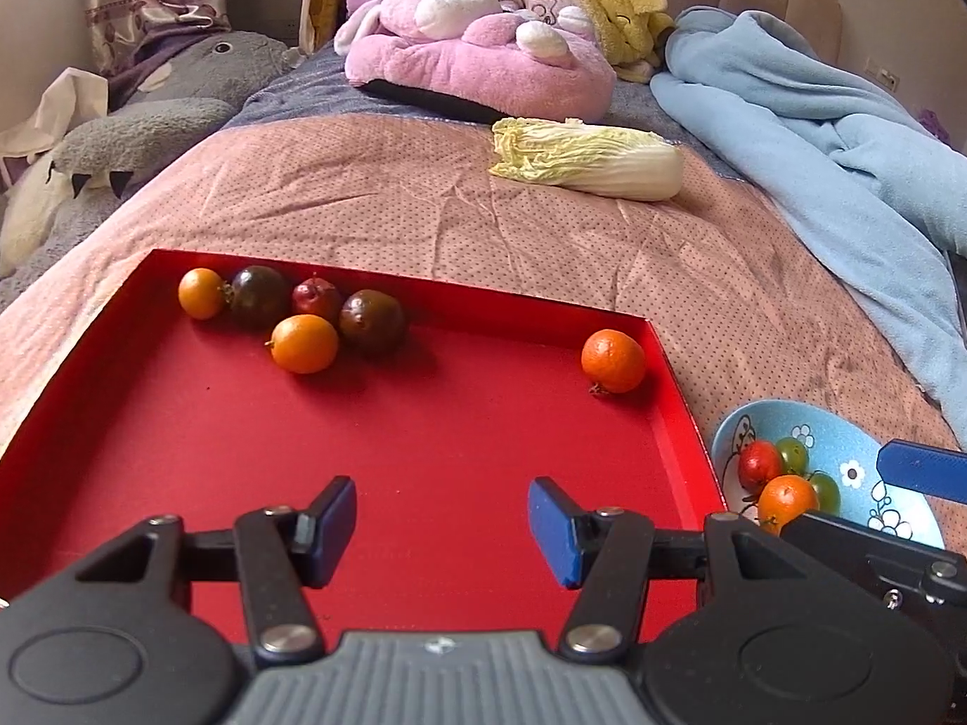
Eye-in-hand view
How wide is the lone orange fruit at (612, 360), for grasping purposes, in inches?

1.6 in

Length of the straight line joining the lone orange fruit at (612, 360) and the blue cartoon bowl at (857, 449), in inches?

8.4 in

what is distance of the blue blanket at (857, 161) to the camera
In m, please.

0.509 m

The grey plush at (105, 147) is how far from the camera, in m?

0.663 m

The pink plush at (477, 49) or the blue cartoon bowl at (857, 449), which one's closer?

The blue cartoon bowl

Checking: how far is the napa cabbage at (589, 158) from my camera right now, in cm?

49.0 cm

